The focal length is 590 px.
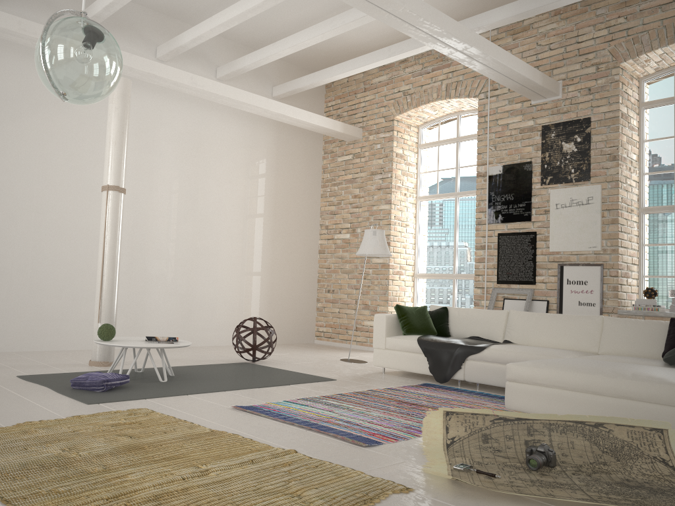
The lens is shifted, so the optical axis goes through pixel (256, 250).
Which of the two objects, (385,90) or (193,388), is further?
(385,90)

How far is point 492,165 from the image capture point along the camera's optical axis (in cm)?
802

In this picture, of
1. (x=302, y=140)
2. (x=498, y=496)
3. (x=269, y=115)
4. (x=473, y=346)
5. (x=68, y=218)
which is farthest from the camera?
(x=302, y=140)

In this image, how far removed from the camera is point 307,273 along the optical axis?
403 inches

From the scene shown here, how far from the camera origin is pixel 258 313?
948cm

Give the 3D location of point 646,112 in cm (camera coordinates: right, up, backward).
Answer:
(482, 170, -727)

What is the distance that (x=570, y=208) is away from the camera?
7.17 m

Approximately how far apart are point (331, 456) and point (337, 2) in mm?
6537

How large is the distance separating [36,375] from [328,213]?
6203mm

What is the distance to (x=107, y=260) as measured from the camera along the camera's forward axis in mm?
6215

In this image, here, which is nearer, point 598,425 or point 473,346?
point 598,425

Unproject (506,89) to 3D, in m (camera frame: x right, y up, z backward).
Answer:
(3.38, 2.17, -7.95)

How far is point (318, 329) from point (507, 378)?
5.96 metres

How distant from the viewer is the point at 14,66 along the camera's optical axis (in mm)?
7105

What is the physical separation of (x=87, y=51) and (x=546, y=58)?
6513mm

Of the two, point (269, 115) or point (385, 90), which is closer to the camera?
point (269, 115)

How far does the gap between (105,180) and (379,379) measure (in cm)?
359

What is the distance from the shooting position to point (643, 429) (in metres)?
3.29

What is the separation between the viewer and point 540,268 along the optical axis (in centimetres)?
741

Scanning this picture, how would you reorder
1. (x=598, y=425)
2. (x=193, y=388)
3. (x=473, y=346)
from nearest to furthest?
(x=598, y=425), (x=193, y=388), (x=473, y=346)

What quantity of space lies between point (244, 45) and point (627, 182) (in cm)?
578

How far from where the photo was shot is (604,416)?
3.35 meters

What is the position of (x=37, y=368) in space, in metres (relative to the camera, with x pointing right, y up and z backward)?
(-2.16, -1.17, -5.78)
